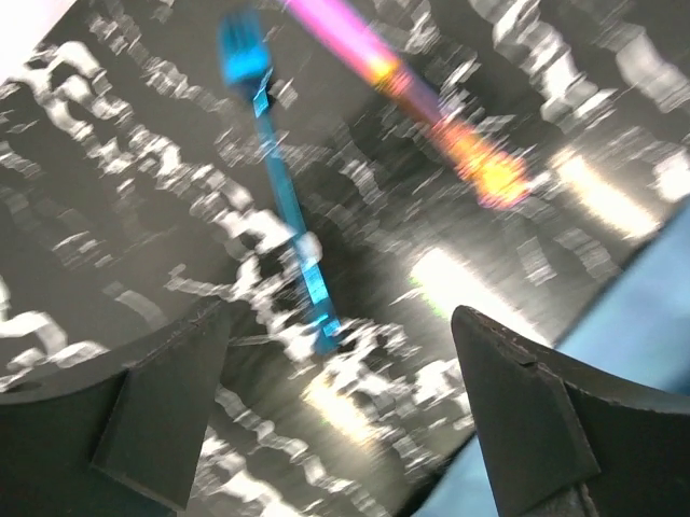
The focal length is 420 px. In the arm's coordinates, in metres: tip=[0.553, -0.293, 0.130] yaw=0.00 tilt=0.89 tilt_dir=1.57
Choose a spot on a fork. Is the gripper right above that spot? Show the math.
Fork: at (245, 54)
Where the gripper would land: (342, 298)
Gap right in the image ~ -0.062 m
Gap up in the image ~ 0.147 m
Image right, in the arm's axes = (cos(yaw), sin(yaw)) = (cos(0.00), sin(0.00)) = (1.000, 0.000)
Image up, in the arm's axes = (-sin(yaw), cos(yaw)) = (0.000, 1.000)
Move = gap right * image right + gap up * image up = -0.062 * (1.000, 0.000) + 0.147 * (0.000, 1.000) = (-0.062, 0.147) m
Goal = tip + move = (0.553, -0.293) + (-0.062, 0.147) = (0.491, -0.146) m
Length of the move = sqrt((-0.062)**2 + 0.147**2) = 0.160 m
Lined up (within 0.02 m)? 0.160 >= 0.02, so no
